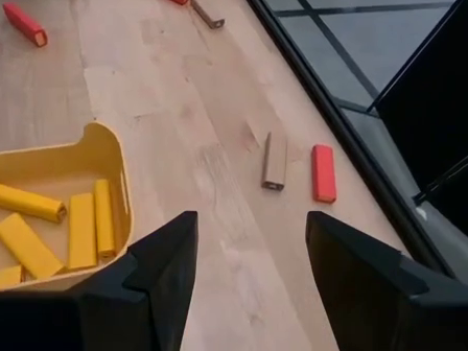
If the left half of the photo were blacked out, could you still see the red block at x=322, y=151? yes
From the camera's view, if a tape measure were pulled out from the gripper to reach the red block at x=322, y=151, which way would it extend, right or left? right
